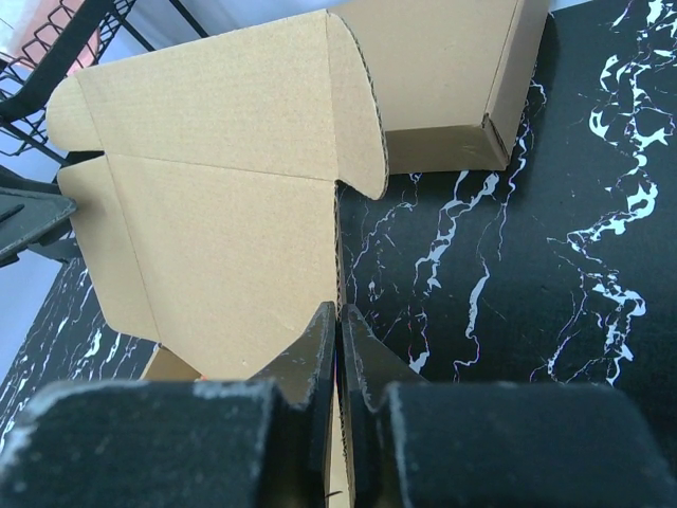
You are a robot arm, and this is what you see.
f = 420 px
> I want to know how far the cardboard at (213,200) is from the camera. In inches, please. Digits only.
8.4
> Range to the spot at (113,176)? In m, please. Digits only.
0.271
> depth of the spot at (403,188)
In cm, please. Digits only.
39.1
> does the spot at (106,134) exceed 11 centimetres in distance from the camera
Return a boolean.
true
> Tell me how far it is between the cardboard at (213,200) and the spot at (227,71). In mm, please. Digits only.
66
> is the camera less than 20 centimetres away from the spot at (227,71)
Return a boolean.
true
